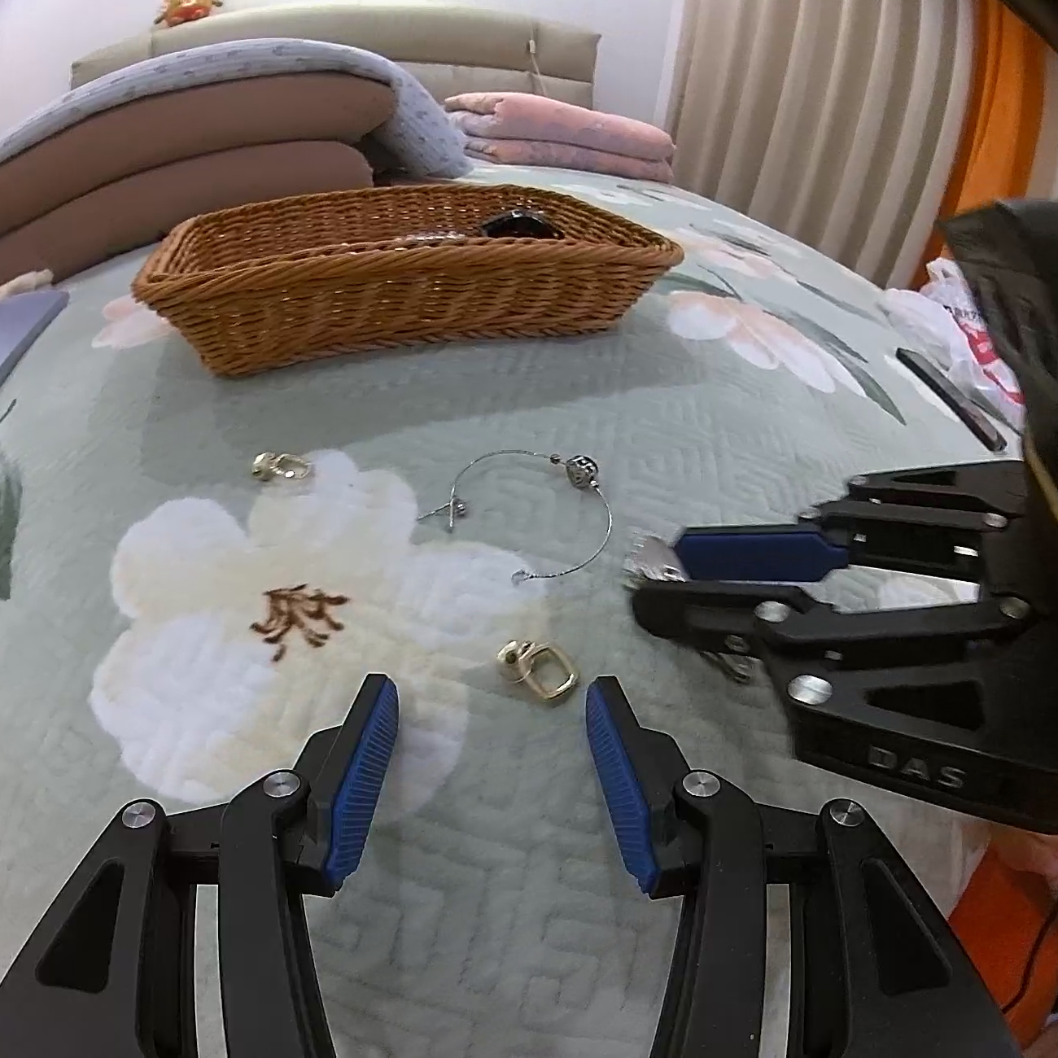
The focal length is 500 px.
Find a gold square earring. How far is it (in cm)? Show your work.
Pixel: (542, 668)
Edge pixels: (507, 643), (570, 690)
Size in pixels = sqrt((570 - 507)^2 + (690 - 643)^2) = 79 px
Physical size: about 2.1 cm
Distance = focal length * physical size / size in pixels = 500 * 2.1 / 79 = 13.3 cm
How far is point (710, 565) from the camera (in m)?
0.15
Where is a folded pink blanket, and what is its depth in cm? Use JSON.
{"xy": [564, 133], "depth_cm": 95.5}
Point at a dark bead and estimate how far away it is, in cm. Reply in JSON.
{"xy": [583, 472], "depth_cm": 17.8}
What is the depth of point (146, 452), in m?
0.17
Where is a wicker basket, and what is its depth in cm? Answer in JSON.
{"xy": [408, 286], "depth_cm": 19.4}
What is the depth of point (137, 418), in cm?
18.8
